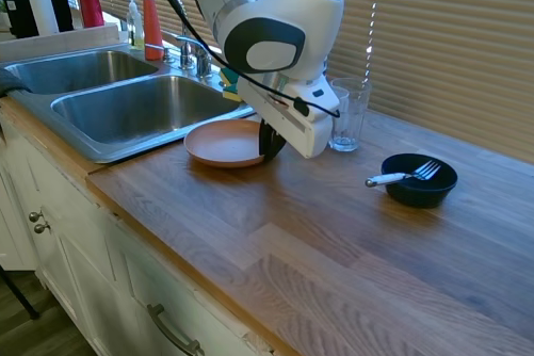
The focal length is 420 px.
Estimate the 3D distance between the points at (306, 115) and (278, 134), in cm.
10.9
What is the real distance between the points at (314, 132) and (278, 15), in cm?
18.2
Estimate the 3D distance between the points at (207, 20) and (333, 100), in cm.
21.5
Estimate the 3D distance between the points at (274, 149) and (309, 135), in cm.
11.0
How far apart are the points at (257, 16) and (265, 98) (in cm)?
19.9
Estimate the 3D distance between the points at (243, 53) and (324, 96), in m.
0.160
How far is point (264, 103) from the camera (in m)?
0.704
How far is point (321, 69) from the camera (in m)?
0.615
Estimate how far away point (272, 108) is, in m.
0.693
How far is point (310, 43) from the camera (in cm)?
56.3
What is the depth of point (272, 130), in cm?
73.9
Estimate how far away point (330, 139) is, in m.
0.666
